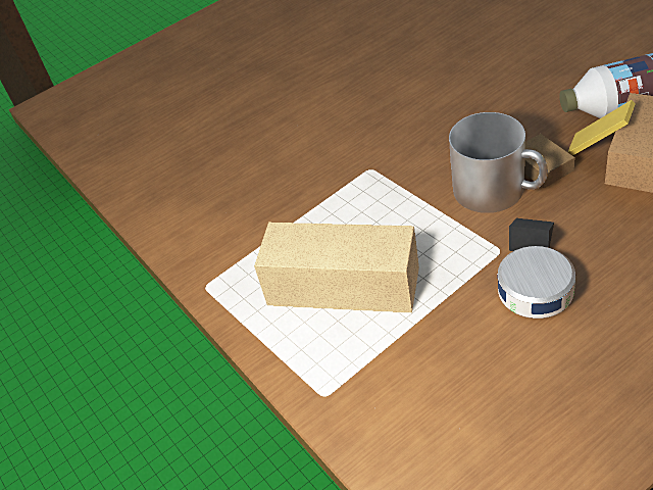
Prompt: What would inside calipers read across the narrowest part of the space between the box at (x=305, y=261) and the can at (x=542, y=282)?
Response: 0.095 m

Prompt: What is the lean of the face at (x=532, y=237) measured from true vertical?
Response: 0 degrees

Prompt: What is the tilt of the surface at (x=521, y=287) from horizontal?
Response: 0 degrees

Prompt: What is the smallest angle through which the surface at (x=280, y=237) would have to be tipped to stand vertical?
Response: 90 degrees

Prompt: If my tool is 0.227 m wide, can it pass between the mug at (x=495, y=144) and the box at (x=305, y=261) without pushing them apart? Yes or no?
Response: no

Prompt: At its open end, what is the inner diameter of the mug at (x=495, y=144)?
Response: 0.089 m

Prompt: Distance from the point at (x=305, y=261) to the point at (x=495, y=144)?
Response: 0.319 m

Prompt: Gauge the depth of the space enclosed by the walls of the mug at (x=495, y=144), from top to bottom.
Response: 0.083 m

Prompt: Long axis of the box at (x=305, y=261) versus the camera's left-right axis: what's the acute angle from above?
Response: 11 degrees

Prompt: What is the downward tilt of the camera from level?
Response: 46 degrees

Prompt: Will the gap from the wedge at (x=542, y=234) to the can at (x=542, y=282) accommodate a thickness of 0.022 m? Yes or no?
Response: no

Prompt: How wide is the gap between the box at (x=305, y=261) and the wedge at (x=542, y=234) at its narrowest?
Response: 0.110 m

